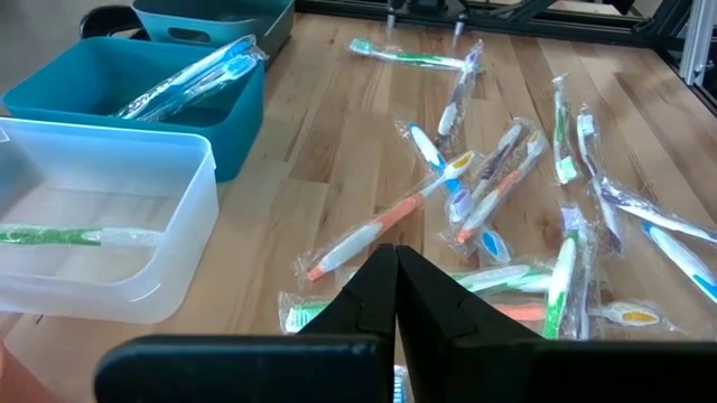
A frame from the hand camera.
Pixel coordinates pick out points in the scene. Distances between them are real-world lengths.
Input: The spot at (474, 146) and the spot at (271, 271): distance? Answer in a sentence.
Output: Between the spot at (474, 146) and the spot at (271, 271), the distance is 24.8 cm.
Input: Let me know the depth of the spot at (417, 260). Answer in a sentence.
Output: The camera sees the spot at (417, 260) at a depth of 9.3 cm.
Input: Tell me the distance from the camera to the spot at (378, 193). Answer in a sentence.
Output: Along the camera's viewing axis, the spot at (378, 193) is 33.5 cm out.
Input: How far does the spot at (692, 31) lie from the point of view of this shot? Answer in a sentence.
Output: By my estimate, the spot at (692, 31) is 51.5 cm from the camera.
